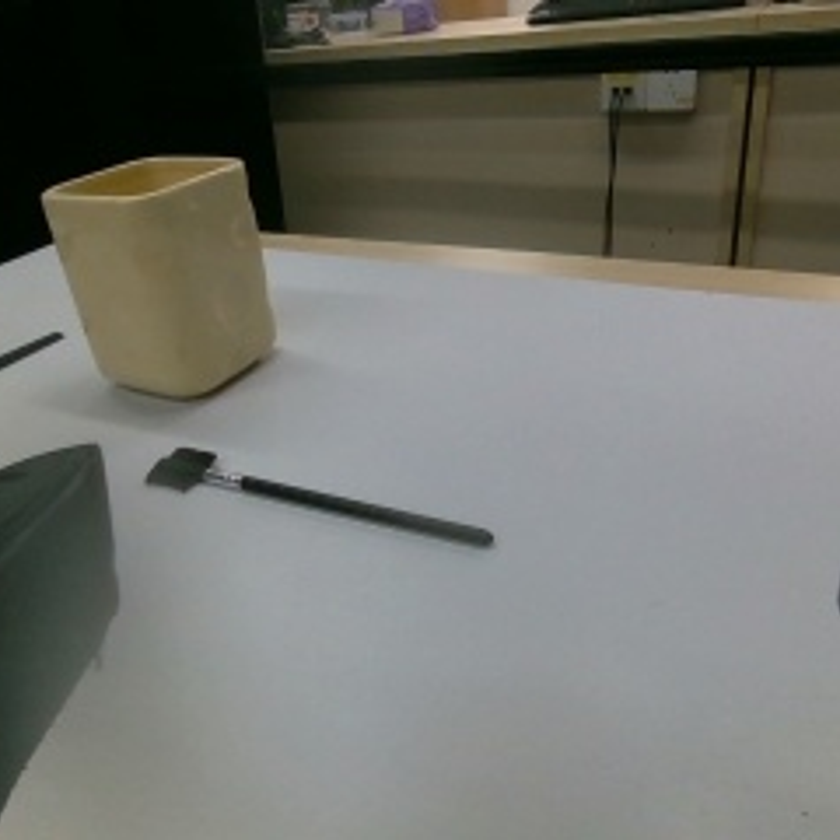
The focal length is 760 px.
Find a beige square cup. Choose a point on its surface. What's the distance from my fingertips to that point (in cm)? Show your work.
Where the fingertips would meet: at (468, 476), depth ≈ 11.2 cm
Beige square cup: at (155, 232), depth ≈ 35.4 cm
Forward = object depth - fingertip depth = 35.4 - 11.2 = 24.2 cm
Right of the fingertips ≈ -12.6 cm
Down from the fingertips ≈ -9.6 cm
Distance = sqrt(forward^2 + right^2 + down^2) = sqrt(24.2^2 + (-12.6)^2 + (-9.6)^2) = 28.9 cm
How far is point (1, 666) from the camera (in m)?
0.068
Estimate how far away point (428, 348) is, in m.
0.427
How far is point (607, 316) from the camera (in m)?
0.438
